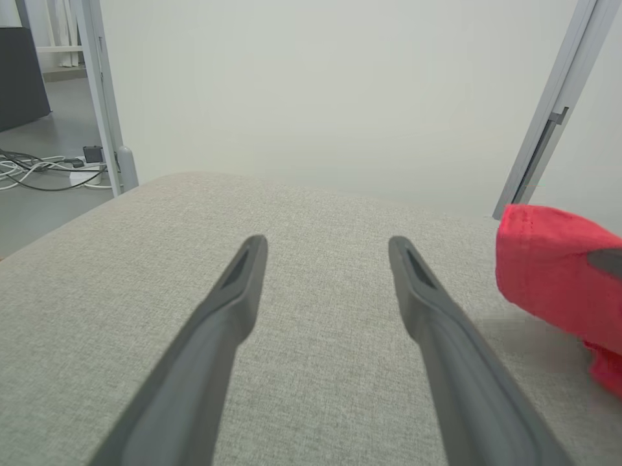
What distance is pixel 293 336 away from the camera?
233 mm

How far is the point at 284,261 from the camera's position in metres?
0.303

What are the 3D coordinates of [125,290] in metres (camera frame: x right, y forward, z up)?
(-0.148, 0.264, -0.046)

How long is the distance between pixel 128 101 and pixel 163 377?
955mm

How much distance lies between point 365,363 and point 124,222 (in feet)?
0.969

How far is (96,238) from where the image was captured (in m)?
0.330

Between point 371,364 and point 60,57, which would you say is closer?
point 371,364

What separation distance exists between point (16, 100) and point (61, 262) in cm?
197.4

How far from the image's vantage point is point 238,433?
0.181 metres

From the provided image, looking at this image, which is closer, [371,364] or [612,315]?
[612,315]

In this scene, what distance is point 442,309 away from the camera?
72 mm

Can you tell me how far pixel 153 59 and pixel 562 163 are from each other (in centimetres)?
94.0

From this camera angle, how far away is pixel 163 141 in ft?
2.818

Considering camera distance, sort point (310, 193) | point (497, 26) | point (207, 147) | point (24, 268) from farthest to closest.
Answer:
1. point (207, 147)
2. point (497, 26)
3. point (310, 193)
4. point (24, 268)

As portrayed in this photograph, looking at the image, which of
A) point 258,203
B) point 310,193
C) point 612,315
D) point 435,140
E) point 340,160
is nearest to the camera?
point 612,315

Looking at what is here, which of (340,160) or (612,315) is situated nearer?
(612,315)

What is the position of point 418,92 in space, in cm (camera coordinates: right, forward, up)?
(21.9, 62.1, 28.8)

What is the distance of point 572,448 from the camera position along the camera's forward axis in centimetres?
17.4

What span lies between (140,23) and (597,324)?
0.936m

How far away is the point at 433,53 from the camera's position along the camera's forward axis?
0.580 m

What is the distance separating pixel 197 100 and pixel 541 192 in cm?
82.1

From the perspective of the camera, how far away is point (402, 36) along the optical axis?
582mm

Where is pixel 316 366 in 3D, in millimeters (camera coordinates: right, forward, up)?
(4, 215, -90)
